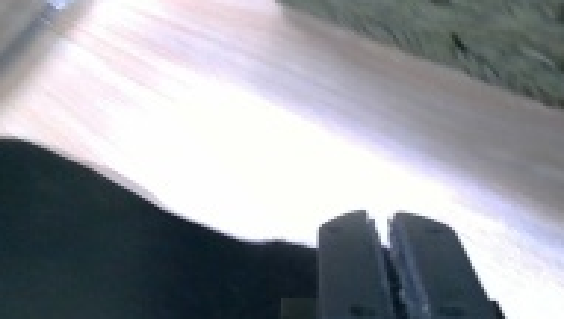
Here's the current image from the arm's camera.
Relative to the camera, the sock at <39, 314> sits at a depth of 152 mm.
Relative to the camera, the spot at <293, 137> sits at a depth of 151 mm.
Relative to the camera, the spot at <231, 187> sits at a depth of 151 mm.
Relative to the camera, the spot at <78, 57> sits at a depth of 207 mm.
